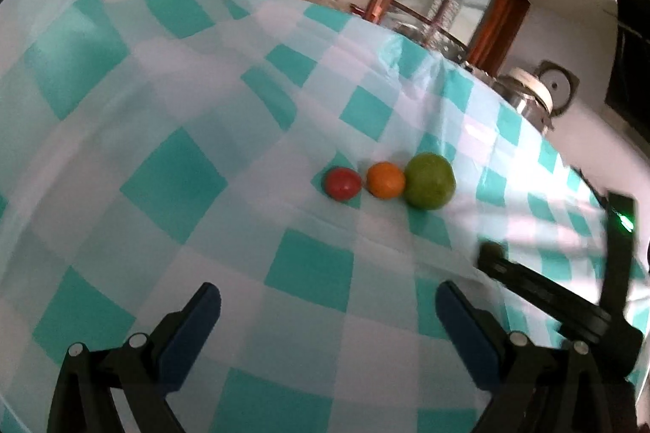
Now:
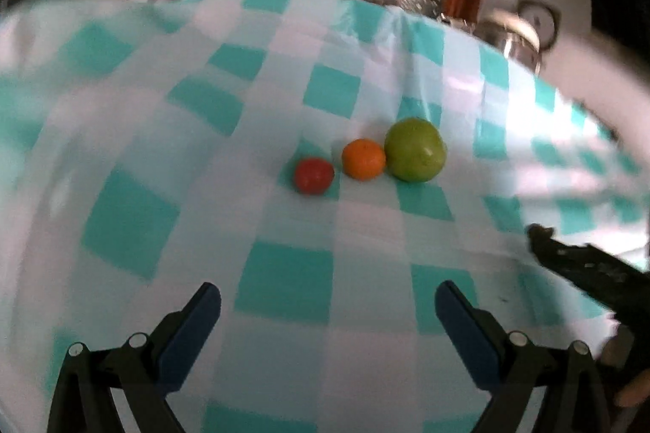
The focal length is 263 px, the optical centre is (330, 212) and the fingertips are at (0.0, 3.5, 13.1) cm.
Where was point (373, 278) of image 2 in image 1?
[384, 281]
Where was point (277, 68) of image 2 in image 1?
[324, 81]
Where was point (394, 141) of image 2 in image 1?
[414, 169]
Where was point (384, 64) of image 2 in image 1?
[416, 101]
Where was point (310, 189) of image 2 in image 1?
[338, 195]
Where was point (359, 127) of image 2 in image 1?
[385, 151]
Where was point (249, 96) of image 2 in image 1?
[296, 99]
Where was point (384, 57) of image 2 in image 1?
[417, 94]
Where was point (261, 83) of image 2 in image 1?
[308, 91]
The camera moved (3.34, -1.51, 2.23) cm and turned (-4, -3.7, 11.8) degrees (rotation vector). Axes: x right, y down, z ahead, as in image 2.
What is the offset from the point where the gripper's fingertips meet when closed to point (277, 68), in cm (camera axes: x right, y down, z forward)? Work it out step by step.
Match in image 1: (324, 81)
Lens distortion: too large to triangulate
Estimated depth ≈ 25.1 cm
Right of the camera ≈ -5.7 cm
Down from the camera ≈ -15.7 cm
From the fingertips = (right, down, depth) - fingertips = (-5.7, -15.7, 25.1) - (0.0, 3.5, 13.1) = (-5.7, -19.2, 12.0) cm
Between the fingers? no
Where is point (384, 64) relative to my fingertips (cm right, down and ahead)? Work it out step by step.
Match in image 1: (416, 101)
Lens distortion: noticeable, but triangulation still works here
Corrected for the turn = (416, 101) rotated by (4, 3.7, -11.8) degrees = (410, 58)
Disparity in x = 410 - 384 = 26 px
Pixels from centre = 410 - 330 = 80 px
Depth = (focal length × move right - pixels from centre × move ahead) / disparity = (263 × 3.34 - 80 × 2.23) / 26 = (878.42 - 178.4) / 26 = 700.02 / 26 = 26.9 cm
Right of the camera ≈ 6.4 cm
Down from the camera ≈ -17.4 cm
From the fingertips = (right, down, depth) - fingertips = (6.4, -17.4, 26.9) - (0.0, 3.5, 13.1) = (6.4, -20.9, 13.8) cm
Between the fingers? no
